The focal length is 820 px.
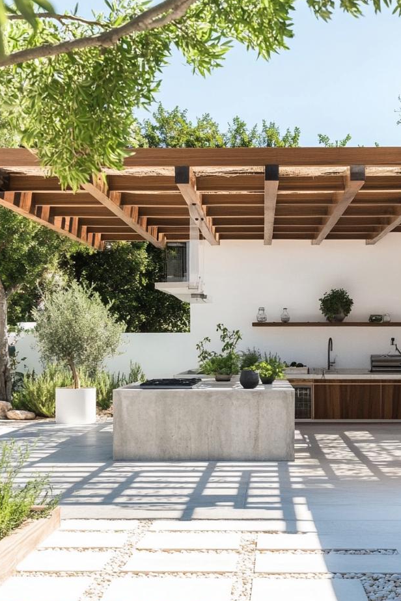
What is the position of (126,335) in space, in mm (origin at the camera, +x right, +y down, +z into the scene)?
(-1324, 639, 14785)

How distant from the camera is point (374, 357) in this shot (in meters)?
12.6

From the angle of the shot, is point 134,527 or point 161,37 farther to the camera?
point 134,527

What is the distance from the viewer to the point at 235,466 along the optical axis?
27.1 ft

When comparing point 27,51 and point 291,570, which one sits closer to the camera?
point 27,51

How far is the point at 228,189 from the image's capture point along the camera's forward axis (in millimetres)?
8767

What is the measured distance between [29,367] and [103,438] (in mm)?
5098

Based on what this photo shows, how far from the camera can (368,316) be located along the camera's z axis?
13086mm

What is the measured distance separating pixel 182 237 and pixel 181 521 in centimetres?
846

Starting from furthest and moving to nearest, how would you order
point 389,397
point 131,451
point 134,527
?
point 389,397, point 131,451, point 134,527

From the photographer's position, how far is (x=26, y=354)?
1524cm

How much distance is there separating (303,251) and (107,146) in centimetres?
987

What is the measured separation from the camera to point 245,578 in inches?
173

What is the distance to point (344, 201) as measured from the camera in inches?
344

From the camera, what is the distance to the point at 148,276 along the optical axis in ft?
72.7

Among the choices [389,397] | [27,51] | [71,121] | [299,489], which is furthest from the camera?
[389,397]

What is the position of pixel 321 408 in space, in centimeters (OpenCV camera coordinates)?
(182, 163, 1236)

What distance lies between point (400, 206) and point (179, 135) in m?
14.6

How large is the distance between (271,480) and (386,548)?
8.43 feet

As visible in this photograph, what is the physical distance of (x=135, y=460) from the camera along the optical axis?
860 cm

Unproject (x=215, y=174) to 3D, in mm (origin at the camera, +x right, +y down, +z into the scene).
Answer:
(148, -1266, 8359)

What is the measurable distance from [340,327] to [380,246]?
4.75 ft

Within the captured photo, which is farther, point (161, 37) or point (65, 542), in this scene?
point (65, 542)
